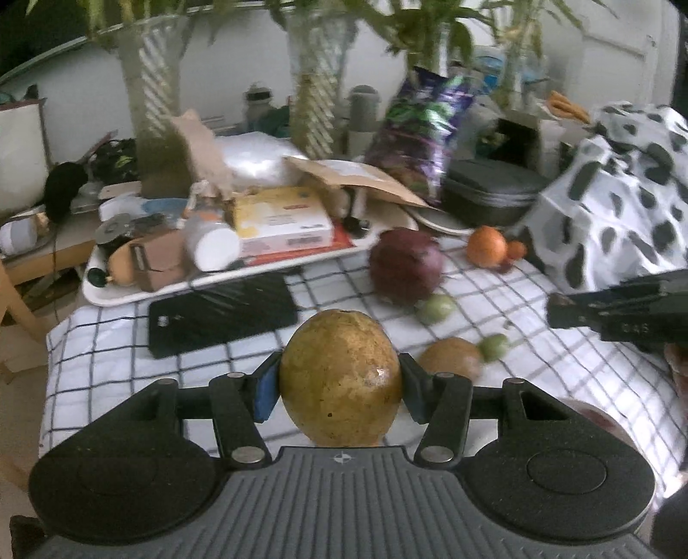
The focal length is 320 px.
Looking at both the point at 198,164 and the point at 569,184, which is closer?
the point at 198,164

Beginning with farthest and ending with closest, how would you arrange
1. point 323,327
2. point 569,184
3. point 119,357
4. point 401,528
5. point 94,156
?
1. point 94,156
2. point 569,184
3. point 119,357
4. point 323,327
5. point 401,528

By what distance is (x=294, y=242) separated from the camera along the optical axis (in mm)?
356

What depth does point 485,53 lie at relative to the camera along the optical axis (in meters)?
0.79

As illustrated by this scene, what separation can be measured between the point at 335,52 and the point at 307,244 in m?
0.27

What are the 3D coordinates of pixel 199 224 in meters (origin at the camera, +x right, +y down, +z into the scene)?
(-0.147, -0.063, 0.302)

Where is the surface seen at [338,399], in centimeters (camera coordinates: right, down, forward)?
(-0.1, 4.0, 10.8)

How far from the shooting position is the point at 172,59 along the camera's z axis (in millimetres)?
299

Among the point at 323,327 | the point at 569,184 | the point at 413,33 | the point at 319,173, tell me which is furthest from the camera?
the point at 413,33

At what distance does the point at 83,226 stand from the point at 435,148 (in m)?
0.71

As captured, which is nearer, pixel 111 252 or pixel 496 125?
pixel 111 252

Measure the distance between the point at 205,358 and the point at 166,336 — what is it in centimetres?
4.4

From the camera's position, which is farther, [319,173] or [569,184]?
[569,184]

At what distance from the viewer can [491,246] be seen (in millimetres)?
357

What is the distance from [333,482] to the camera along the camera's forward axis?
0.173 ft

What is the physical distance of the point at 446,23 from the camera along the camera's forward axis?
1.256ft

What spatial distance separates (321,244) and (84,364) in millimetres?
290

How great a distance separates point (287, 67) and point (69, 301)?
85.3 centimetres

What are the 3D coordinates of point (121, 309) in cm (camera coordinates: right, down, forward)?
(-23.2, 2.5, 27.7)

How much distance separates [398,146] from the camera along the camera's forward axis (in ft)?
1.41

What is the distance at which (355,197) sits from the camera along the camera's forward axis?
0.41m

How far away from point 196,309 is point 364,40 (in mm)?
937

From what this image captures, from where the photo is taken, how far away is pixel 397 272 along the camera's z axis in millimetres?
287
